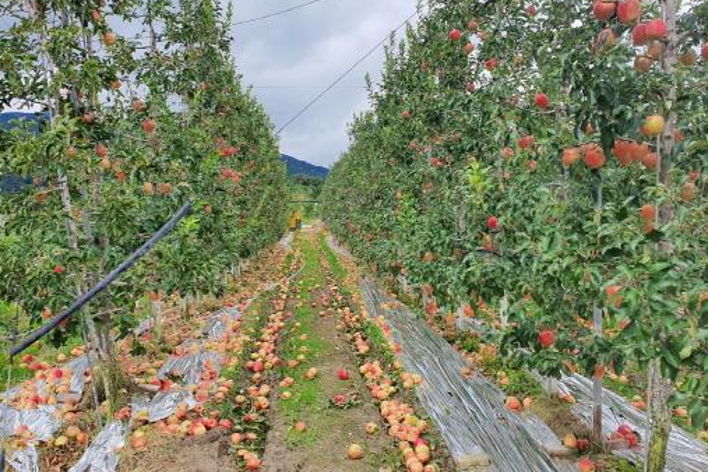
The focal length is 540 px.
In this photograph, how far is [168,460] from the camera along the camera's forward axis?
199 inches

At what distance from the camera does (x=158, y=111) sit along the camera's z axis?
773 cm

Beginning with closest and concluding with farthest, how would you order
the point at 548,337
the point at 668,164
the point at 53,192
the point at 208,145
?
the point at 668,164 < the point at 548,337 < the point at 53,192 < the point at 208,145

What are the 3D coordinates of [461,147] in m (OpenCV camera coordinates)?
(1.52, -1.26, 7.81)

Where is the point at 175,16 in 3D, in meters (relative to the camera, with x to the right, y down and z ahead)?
(-3.18, -3.91, 9.54)

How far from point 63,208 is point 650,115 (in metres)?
5.19

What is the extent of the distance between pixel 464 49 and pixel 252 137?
10367 mm

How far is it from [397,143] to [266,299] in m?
5.12

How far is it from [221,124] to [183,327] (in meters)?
4.80

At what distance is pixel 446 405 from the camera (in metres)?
6.39

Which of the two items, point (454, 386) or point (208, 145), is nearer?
point (454, 386)

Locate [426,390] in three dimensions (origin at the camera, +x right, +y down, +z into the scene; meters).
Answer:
(0.91, 1.95, 6.89)

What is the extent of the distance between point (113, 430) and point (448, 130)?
22.7 feet

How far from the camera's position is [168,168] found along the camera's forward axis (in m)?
6.25

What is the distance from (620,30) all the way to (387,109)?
11548mm

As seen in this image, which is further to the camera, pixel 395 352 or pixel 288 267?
pixel 288 267

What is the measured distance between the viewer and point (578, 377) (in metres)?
7.16

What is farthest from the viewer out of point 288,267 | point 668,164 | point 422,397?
point 288,267

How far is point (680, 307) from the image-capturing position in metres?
3.08

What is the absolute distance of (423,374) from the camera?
748 cm

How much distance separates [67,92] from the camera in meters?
5.60

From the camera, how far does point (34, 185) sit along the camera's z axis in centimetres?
541

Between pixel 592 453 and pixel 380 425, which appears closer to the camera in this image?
pixel 592 453
